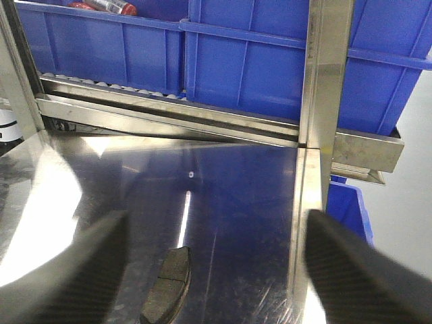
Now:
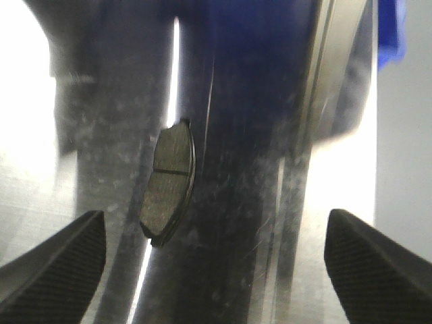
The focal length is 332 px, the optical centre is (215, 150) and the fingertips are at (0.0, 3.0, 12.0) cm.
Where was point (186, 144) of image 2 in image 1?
[186, 261]
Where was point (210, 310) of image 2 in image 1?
out of view
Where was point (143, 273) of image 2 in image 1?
out of view
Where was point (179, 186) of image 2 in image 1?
[176, 288]
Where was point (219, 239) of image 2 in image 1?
out of view
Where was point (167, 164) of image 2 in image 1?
[170, 274]
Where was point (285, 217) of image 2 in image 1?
[256, 321]
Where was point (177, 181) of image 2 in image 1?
[175, 285]
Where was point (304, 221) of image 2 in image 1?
out of view
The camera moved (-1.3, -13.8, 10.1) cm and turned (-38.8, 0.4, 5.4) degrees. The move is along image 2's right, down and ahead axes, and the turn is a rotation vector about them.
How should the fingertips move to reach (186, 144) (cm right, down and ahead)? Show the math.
Match in image 1: (186, 261)
Lens distortion: small
Corrected for the turn = (186, 261) rotated by (38.8, -0.4, -5.4) degrees = (183, 30)
Shift in y = 30 - 144 = -114 px
Pixels from centre = 30 - 150 = -120 px
Depth = (focal length * move down - pixels from centre * move ahead) / shift = (332 * (-13.8) - (-120) * 10.1) / (-114) = (-4581.6 - (-1212)) / (-114) = -3369.6 / (-114) = 29.6 cm
Right of the camera = (x - centre x) * depth / focal length = (186 - 215) * 29.6 / 332 = -2.6 cm
Down from the camera = (y - centre y) * depth / focal length = (144 - 150) * 29.6 / 332 = -0.5 cm
From the fingertips = (right, down, depth) - fingertips = (-2.6, -0.5, 29.6) - (0.0, 3.0, 12.0) = (-2.6, -3.5, 17.6) cm
If I closed now, would that point be between the fingertips? no
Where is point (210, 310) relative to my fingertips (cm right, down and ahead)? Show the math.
Match in image 1: out of view, so can't triangulate
Depth by eye ≈ 26.0 cm
Right of the camera = (x - centre x) * depth / focal length = (210 - 215) * 26.0 / 332 = -0.4 cm
Down from the camera = (y - centre y) * depth / focal length = (310 - 150) * 26.0 / 332 = 12.5 cm
From the fingertips = (right, down, depth) - fingertips = (-0.4, 12.5, 26.0) - (0.0, 3.0, 12.0) = (-0.4, 9.5, 14.0) cm
If I closed now, would that point be between the fingertips? no
